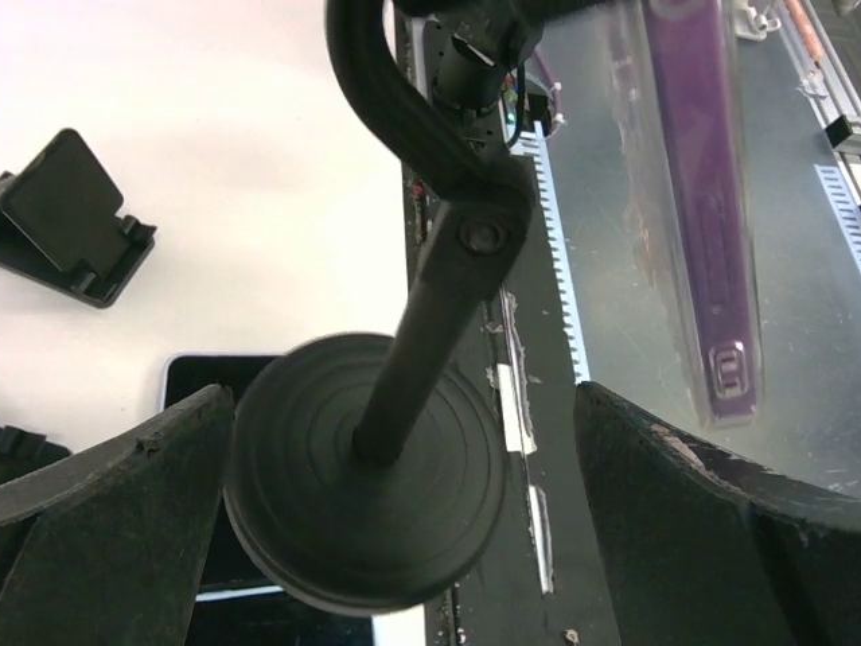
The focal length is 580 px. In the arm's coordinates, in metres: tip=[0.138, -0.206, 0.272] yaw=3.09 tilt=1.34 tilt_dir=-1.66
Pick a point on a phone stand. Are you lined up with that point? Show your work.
Phone stand: at (369, 464)
Spot straight below the gripper: (377, 448)
Gap right in the picture ≈ -0.002 m
Gap up in the picture ≈ -0.003 m
Picture right, in the arm's axes = (cos(yaw), sin(yaw)) = (cos(3.09), sin(3.09)) = (-0.999, 0.052)
Picture up, in the arm's axes = (-sin(yaw), cos(yaw)) = (-0.052, -0.999)
Move = gap right × picture right + gap up × picture up = -0.002 × (-0.999, 0.052) + (-0.003) × (-0.052, -0.999) = (0.002, 0.003) m
Target = tip + move = (0.138, -0.206) + (0.002, 0.003) = (0.140, -0.203) m
Distance to move = √(0.002² + 0.003²) = 0.004 m
Lined up (within 0.02 m)? 0.004 < 0.02, so yes
